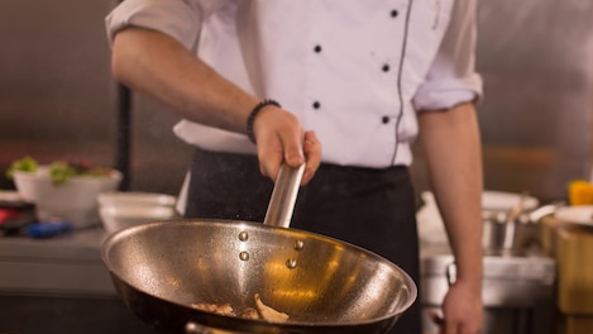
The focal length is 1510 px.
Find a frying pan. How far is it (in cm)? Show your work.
Location: (268, 270)
Endpoints: (104, 262), (407, 308)
Apparent size = √((407 - 104)² + (308 - 262)²) = 306 px
Real size ≈ 36.1 cm
Depth = focal length × real size / apparent size = 1510 × 36.1 / 306 = 178.1 cm
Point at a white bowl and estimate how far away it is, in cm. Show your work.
Location: (66, 195)
Endpoints: (19, 192), (114, 190)
Apparent size = √((114 - 19)² + (192 - 190)²) = 95 px
Real size ≈ 16.9 cm
Depth = focal length × real size / apparent size = 1510 × 16.9 / 95 = 268.6 cm
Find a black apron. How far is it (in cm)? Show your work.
Location: (321, 213)
Endpoints: (192, 160), (417, 253)
Apparent size = √((417 - 192)² + (253 - 160)²) = 243 px
Real size ≈ 34.8 cm
Depth = focal length × real size / apparent size = 1510 × 34.8 / 243 = 216.2 cm
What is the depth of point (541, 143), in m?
3.533
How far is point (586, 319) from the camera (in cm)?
290.8
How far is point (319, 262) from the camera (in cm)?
180.0
